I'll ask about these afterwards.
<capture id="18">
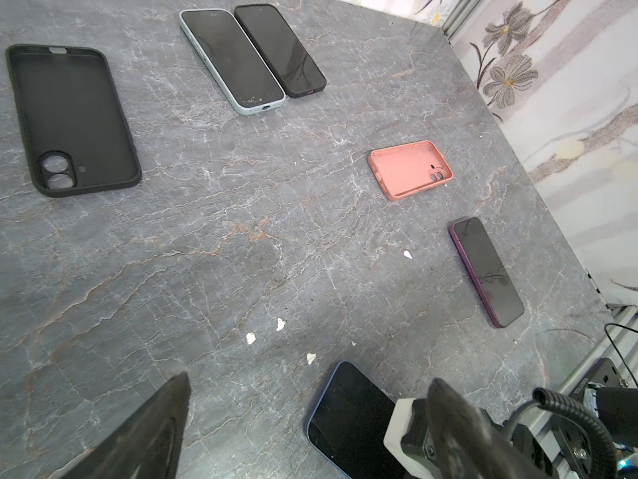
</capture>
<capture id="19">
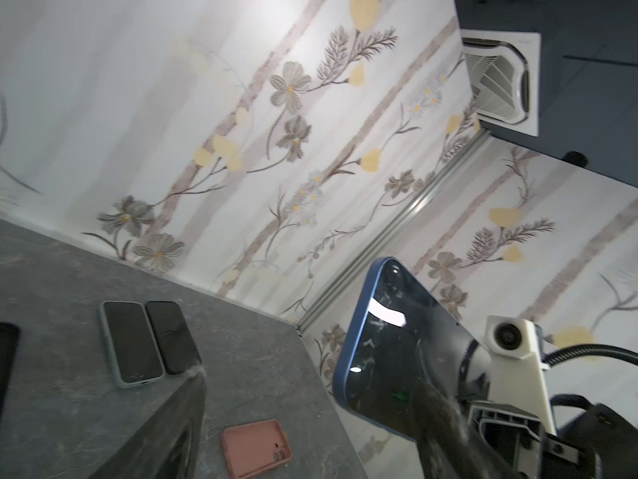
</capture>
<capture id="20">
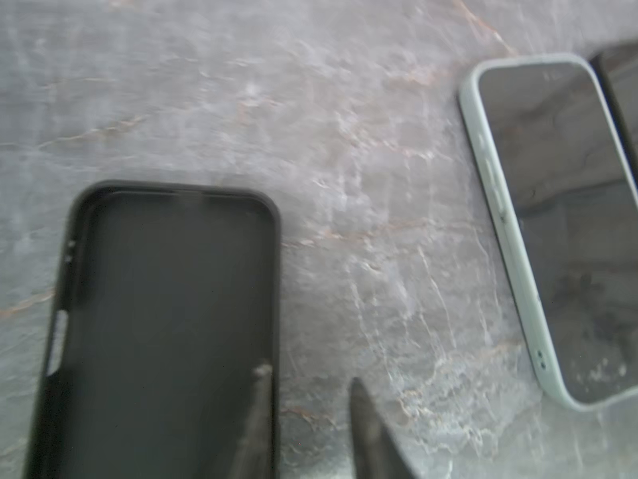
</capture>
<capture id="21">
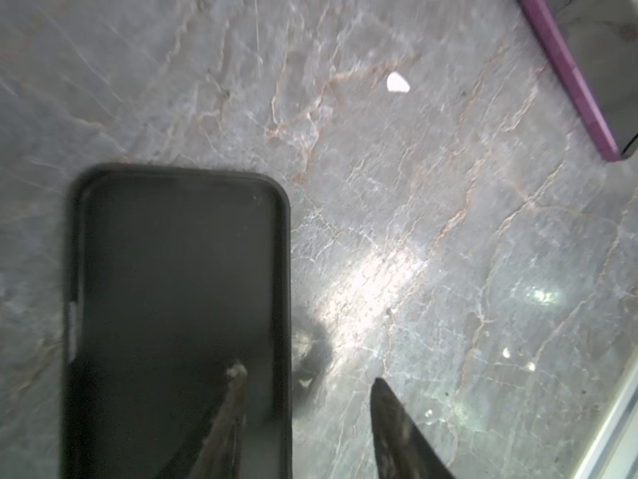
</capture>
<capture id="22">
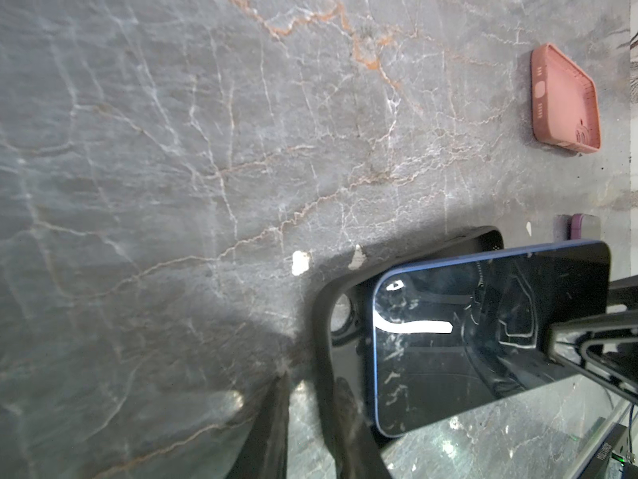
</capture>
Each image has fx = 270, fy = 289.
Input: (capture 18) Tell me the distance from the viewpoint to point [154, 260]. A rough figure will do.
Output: Approximately 9 inches.
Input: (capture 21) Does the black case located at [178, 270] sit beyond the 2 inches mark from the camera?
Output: Yes.
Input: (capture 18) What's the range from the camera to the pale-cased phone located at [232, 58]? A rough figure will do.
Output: Approximately 13 inches.
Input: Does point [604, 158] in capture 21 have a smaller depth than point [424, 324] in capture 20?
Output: No.
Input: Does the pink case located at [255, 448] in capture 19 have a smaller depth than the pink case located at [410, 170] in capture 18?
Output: No.
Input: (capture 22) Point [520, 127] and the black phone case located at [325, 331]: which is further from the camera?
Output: Point [520, 127].
